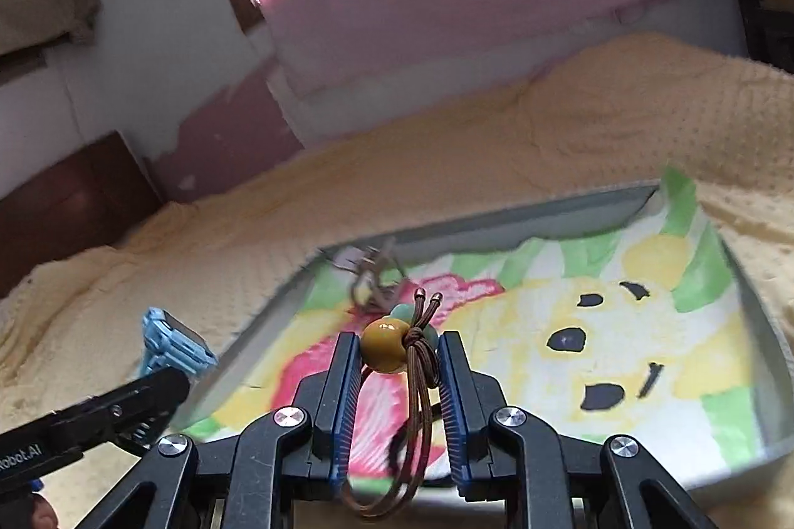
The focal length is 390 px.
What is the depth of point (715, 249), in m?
0.169
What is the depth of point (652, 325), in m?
0.179
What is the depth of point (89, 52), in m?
1.222
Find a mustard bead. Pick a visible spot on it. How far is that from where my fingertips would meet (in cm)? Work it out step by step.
Where the fingertips would meet: at (396, 352), depth ≈ 12.9 cm
Mustard bead: at (385, 342), depth ≈ 12.1 cm
Forward = object depth − fingertip depth = 12.1 − 12.9 = -0.8 cm
Right of the fingertips ≈ -0.4 cm
Down from the fingertips ≈ -0.6 cm
Straight-line distance = √(forward² + right² + down²) = √((-0.8)² + (-0.4)² + (-0.6)²) = 1.1 cm
